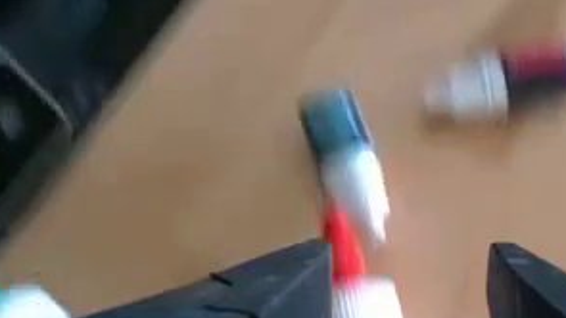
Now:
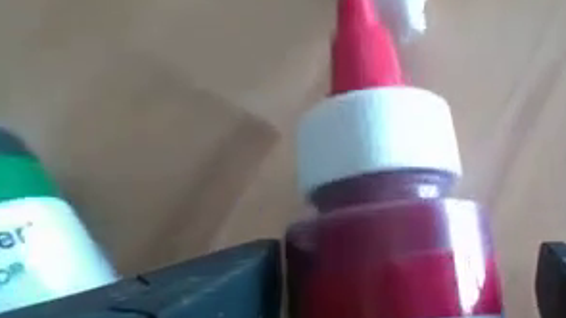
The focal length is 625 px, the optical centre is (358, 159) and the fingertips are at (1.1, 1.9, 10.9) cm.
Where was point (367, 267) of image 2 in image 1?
out of view
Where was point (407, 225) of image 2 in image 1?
out of view
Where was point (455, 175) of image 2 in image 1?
out of view
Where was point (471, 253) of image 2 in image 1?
out of view
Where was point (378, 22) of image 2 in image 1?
[351, 237]
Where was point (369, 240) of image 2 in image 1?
out of view
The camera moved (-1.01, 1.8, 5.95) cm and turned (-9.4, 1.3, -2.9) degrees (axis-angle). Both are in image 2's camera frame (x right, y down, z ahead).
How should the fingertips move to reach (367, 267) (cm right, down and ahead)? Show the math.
Match in image 1: out of view, so can't triangulate
Depth by eye ≈ 9.0 cm
Right of the camera = (x − centre x) × depth ÷ focal length = (367 − 358) × 9.0 ÷ 625 = 0.1 cm
Down from the camera = (y − centre y) × depth ÷ focal length = (267 − 159) × 9.0 ÷ 625 = 1.6 cm
Offset = (right, down, depth) − fingertips = (0.1, 1.6, 9.0) − (1.1, 1.9, 10.9) = (-1.0, -0.3, -1.9) cm
Would the fingertips close on that exact spot? yes
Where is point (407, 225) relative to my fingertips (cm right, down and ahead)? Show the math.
Match in image 1: out of view, so can't triangulate
Depth by eye ≈ 9.2 cm
Right of the camera = (x − centre x) × depth ÷ focal length = (407 − 358) × 9.2 ÷ 625 = 0.7 cm
Down from the camera = (y − centre y) × depth ÷ focal length = (225 − 159) × 9.2 ÷ 625 = 1.0 cm
Offset = (right, down, depth) − fingertips = (0.7, 1.0, 9.2) − (1.1, 1.9, 10.9) = (-0.4, -0.9, -1.7) cm
Would the fingertips close on that exact spot? maybe
